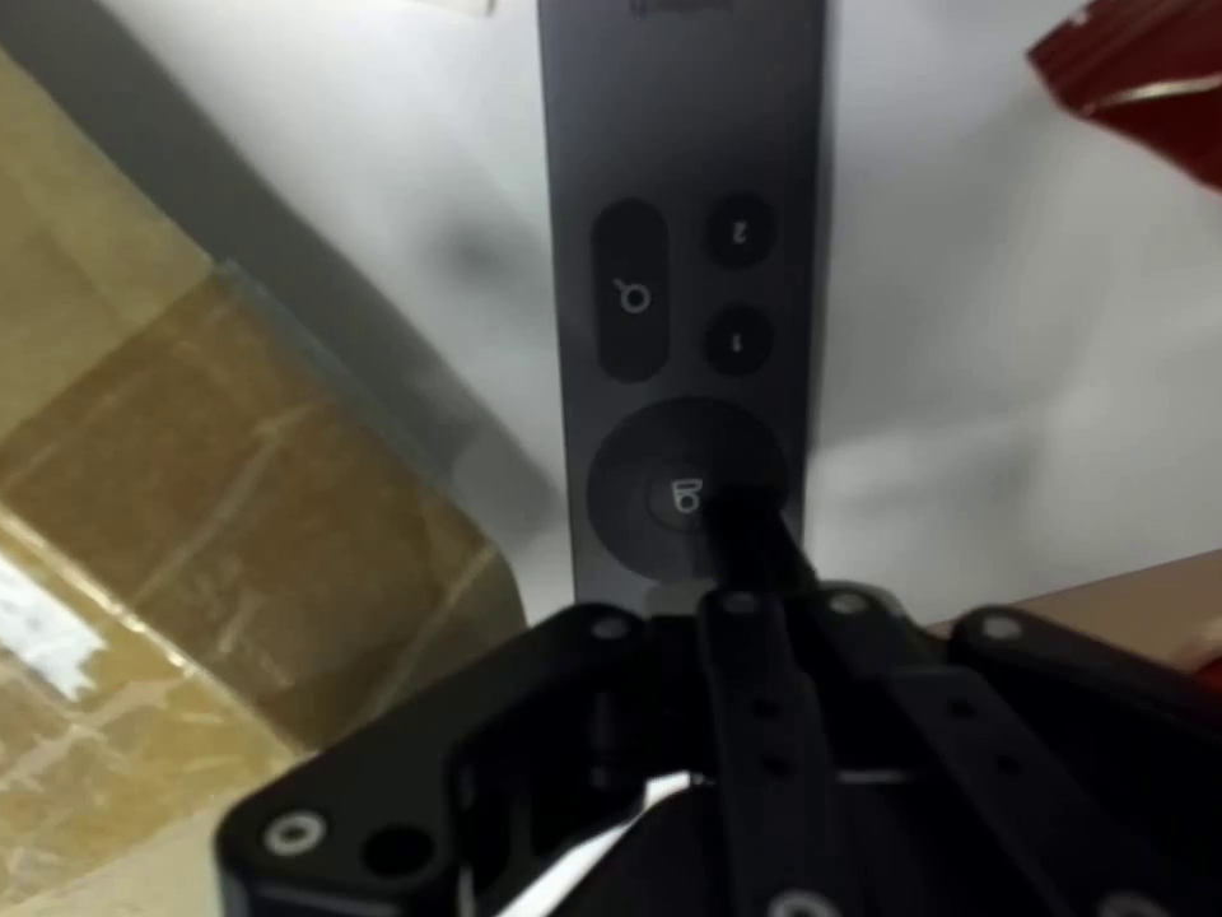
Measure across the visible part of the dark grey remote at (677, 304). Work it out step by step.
Physical span ≈ 4.9 cm
Edges: (557, 305), (823, 303)
Span in pixels = √((823 − 557)² + (305 − 303)²) = 266 px
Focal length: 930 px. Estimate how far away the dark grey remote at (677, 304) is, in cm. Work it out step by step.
Depth = focal length × physical span ÷ span in pixels = 930 × 4.9 ÷ 266 = 17.1 cm
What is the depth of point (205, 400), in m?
0.118
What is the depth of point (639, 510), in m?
0.181
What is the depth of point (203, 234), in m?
0.167
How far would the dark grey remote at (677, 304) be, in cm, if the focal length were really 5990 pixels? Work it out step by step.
Depth = focal length × physical span ÷ span in pixels = 5990 × 4.9 ÷ 266 = 110.3 cm
